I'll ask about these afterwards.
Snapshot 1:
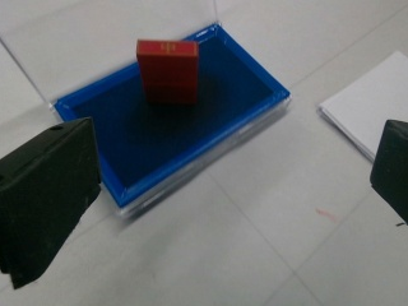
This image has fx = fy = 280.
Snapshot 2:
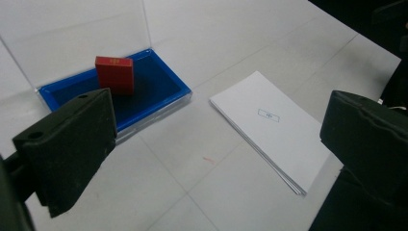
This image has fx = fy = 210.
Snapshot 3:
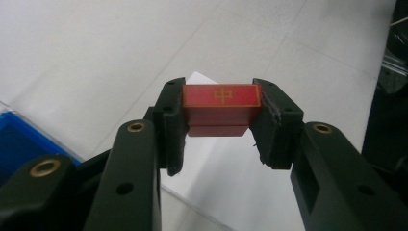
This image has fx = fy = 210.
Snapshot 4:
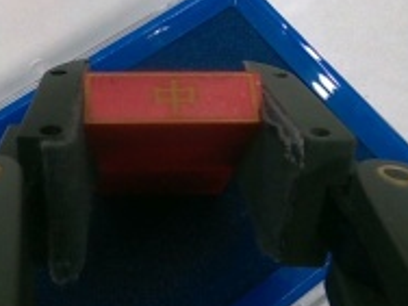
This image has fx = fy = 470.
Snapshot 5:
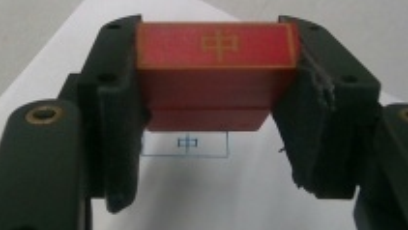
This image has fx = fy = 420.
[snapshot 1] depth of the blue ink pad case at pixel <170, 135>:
17 cm
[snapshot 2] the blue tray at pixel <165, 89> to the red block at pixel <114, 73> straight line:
6 cm
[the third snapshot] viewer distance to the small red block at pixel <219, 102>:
10 cm
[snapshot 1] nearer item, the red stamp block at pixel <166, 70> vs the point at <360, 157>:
The red stamp block at pixel <166, 70>
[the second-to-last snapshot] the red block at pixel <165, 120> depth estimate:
9 cm
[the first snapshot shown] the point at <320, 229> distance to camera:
16 cm
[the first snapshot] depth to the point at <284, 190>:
17 cm
